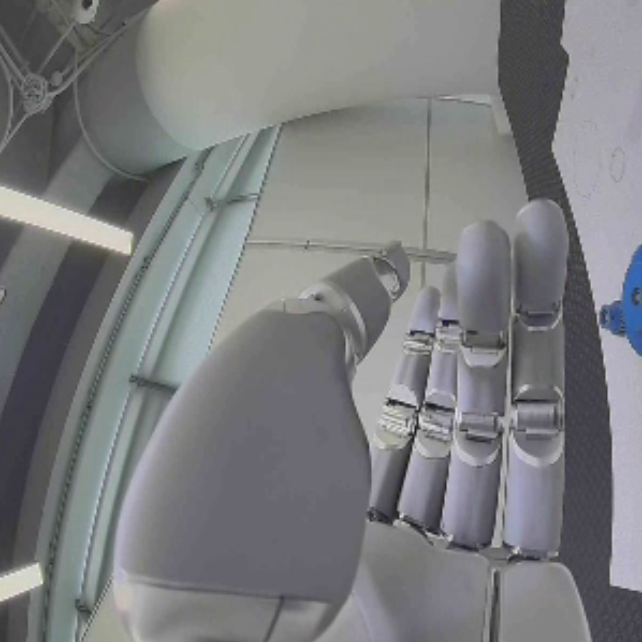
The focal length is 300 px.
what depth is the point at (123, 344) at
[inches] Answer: 64.1in.
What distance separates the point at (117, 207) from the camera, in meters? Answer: 1.637m.
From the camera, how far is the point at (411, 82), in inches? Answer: 37.1in.
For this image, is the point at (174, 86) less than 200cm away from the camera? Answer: Yep.
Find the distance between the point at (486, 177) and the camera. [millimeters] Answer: 1176mm.
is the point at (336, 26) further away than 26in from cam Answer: Yep.
